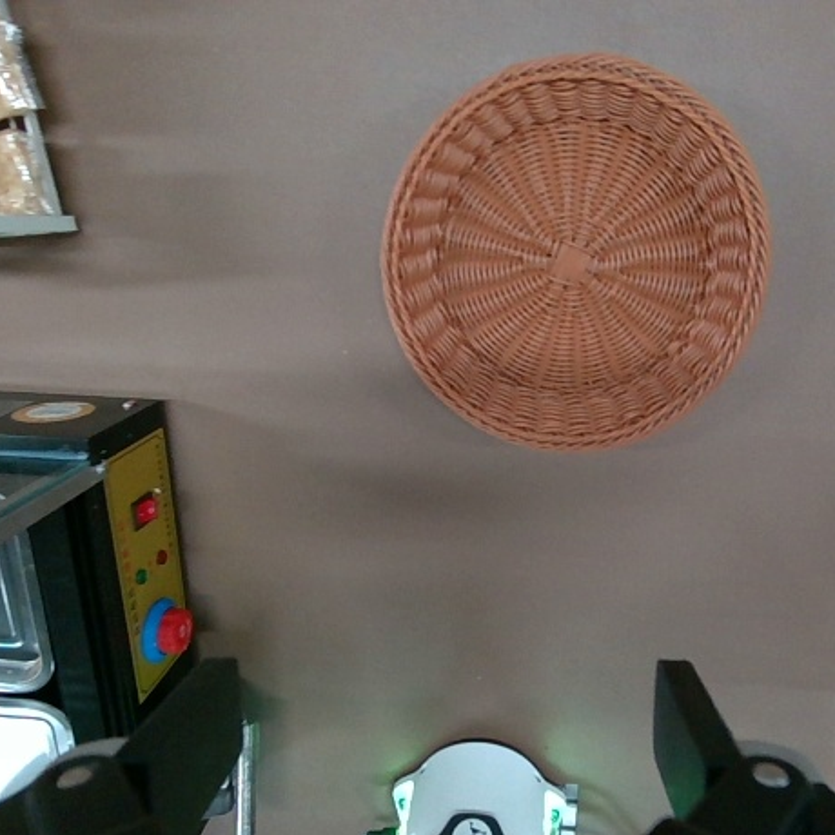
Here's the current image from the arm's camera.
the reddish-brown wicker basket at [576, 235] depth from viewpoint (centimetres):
56.5
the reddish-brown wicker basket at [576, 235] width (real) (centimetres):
28.6
